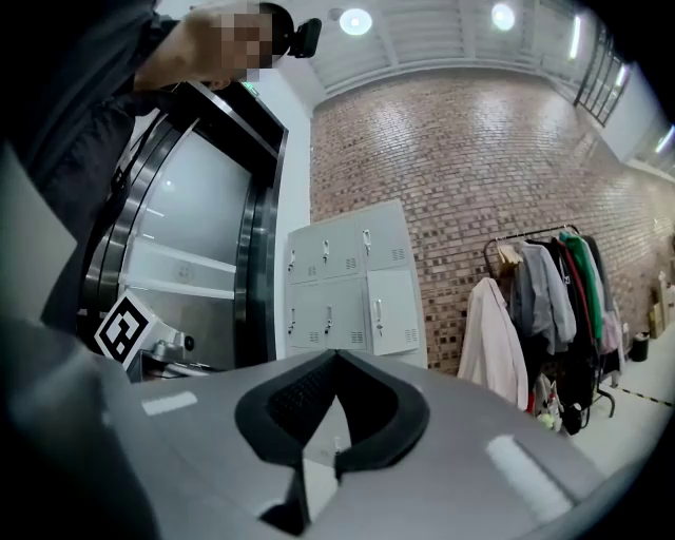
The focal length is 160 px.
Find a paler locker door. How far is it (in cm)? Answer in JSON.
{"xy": [392, 311], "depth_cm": 76.4}
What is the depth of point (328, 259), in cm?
106.9
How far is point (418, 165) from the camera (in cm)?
142.7
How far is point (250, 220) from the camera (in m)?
1.229
